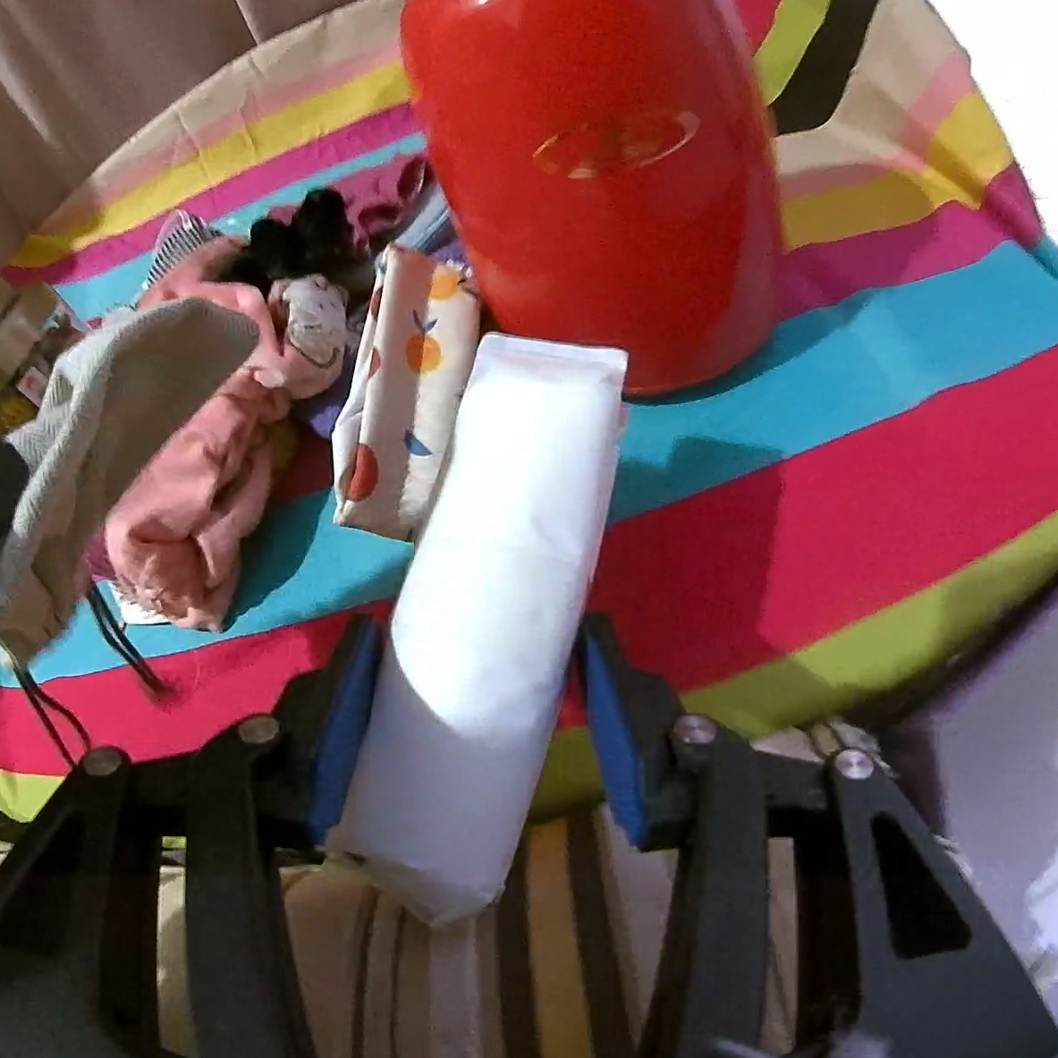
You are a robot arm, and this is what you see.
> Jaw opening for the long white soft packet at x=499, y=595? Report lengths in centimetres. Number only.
3.7
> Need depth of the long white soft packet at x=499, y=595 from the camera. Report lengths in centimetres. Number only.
10.3
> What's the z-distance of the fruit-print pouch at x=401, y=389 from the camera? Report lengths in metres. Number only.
0.207
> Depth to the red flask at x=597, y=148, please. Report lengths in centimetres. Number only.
13.3
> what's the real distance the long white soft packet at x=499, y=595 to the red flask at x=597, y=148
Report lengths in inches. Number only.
4.9
